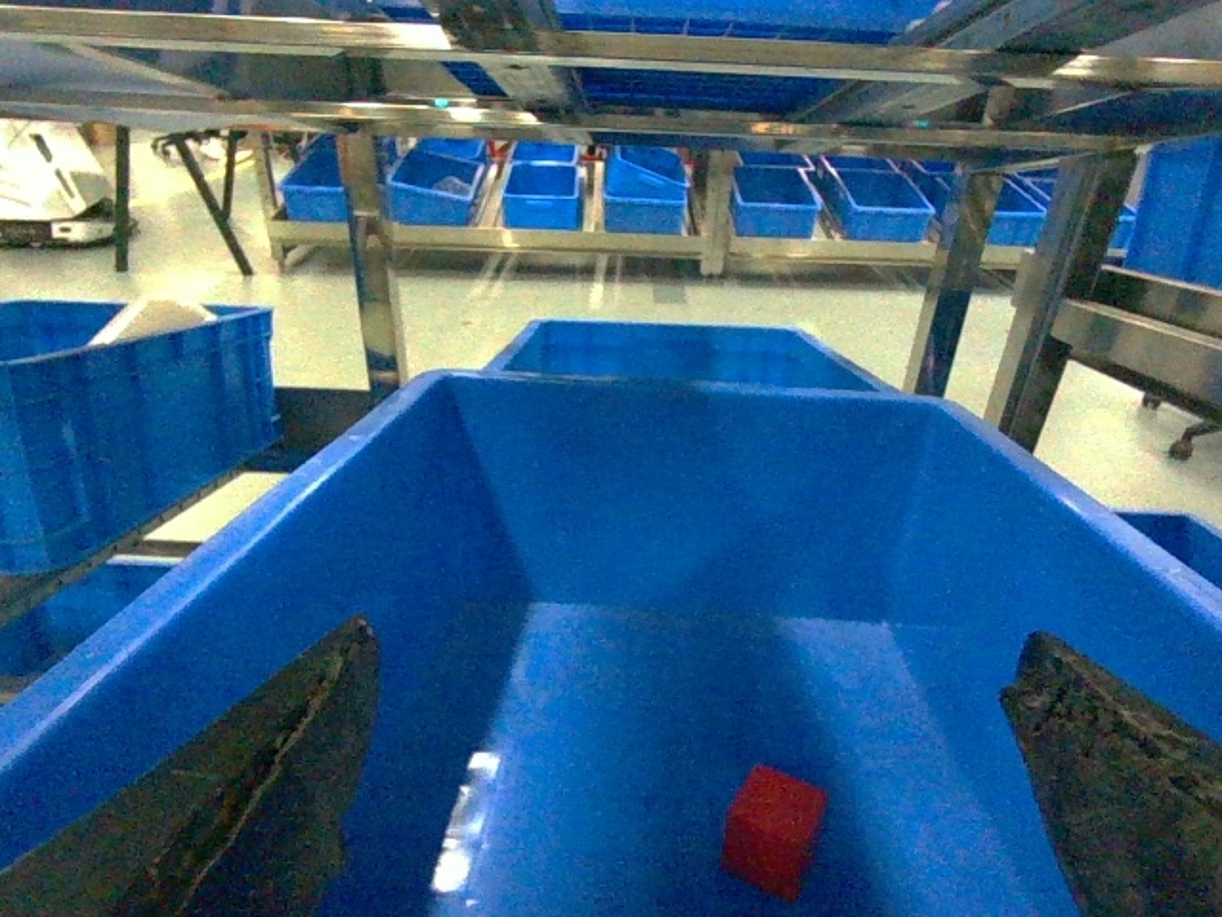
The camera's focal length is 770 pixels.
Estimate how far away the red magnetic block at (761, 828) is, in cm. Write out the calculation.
Actual span: about 3.8 cm
Edge pixels: (728, 817), (815, 846)
Span in the image = sqrt((815 - 728)^2 + (846 - 817)^2) = 92 px
Distance from the camera = focal length * actual span / span in the image = 770 * 3.8 / 92 = 31.8 cm
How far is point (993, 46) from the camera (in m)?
0.346
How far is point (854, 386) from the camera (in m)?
0.713
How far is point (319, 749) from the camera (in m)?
0.082
